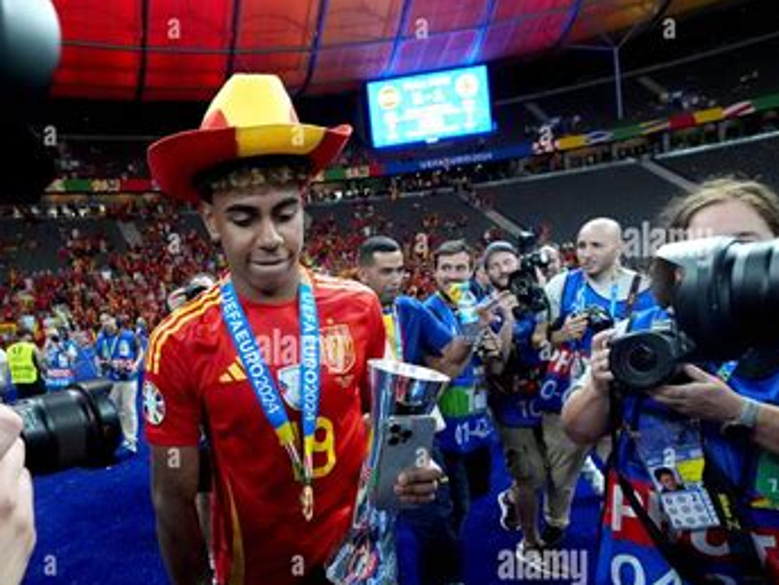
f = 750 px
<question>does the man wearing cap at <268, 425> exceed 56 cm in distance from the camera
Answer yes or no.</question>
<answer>yes</answer>
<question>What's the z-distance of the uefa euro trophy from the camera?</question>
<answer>108.4 cm</answer>
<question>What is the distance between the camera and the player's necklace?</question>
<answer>122.5 cm</answer>
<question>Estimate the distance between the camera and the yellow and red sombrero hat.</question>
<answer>120.7 cm</answer>
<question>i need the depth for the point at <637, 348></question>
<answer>98.1 cm</answer>
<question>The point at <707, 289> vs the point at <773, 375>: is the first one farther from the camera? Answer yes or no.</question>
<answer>no</answer>
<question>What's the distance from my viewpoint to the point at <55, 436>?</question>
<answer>73.0 cm</answer>
